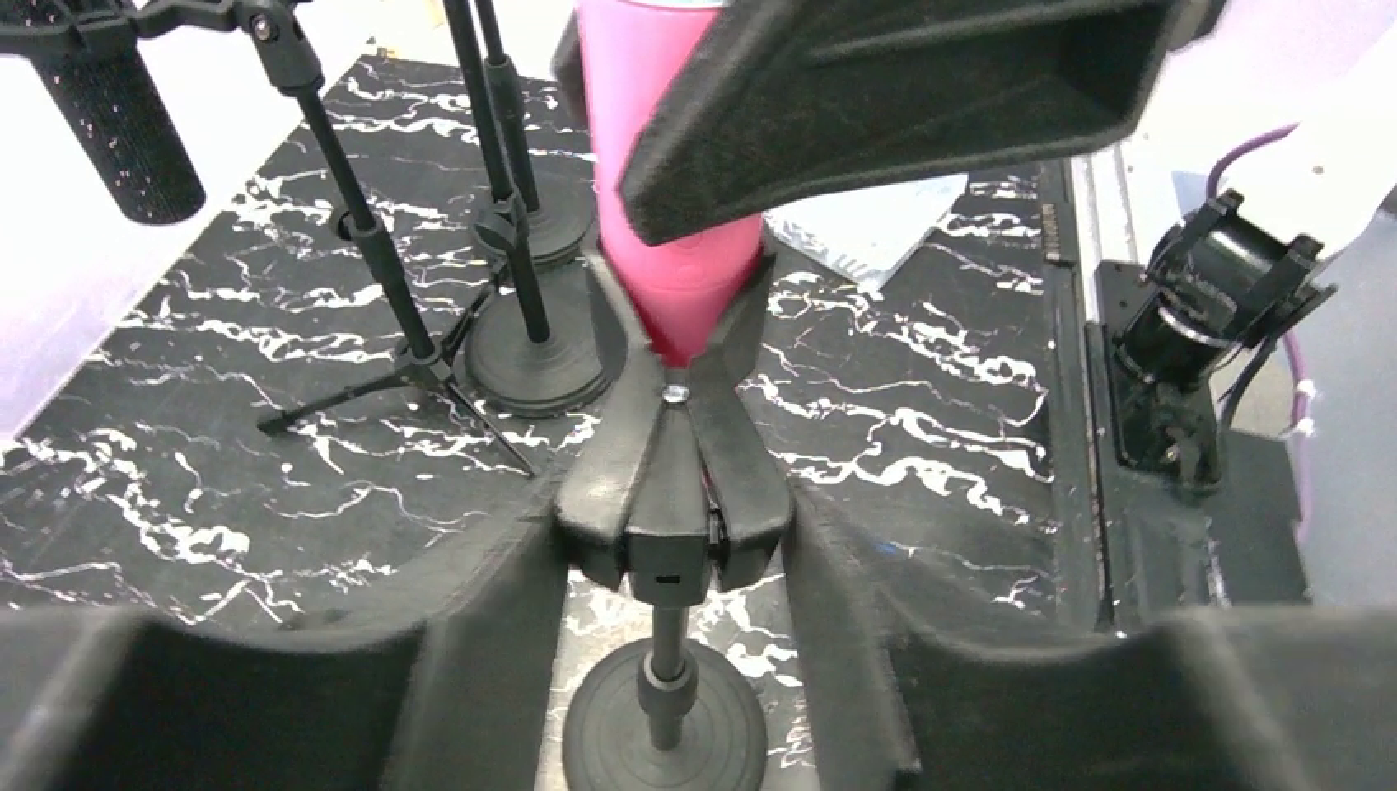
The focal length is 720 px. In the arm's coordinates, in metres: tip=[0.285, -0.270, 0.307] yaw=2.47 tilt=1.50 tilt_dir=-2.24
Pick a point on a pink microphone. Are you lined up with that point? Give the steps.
Pink microphone: at (681, 276)
Going straight down, the gripper lands at: (674, 487)
Offset right in the picture ≈ 0.001 m
Offset up in the picture ≈ 0.025 m
Picture right, in the arm's axes = (cos(yaw), sin(yaw)) = (cos(2.47), sin(2.47)) = (-0.783, 0.622)
Picture up, in the arm's axes = (-sin(yaw), cos(yaw)) = (-0.622, -0.783)
Move = offset right * picture right + offset up * picture up = 0.001 * (-0.783, 0.622) + 0.025 * (-0.622, -0.783) = (-0.016, -0.019) m
New position = tip + move = (0.285, -0.270) + (-0.016, -0.019) = (0.269, -0.289) m
Length of the move = sqrt((-0.016)^2 + (-0.019)^2) = 0.025 m
Lined up (within 0.02 m)? 0.025 >= 0.02, so no
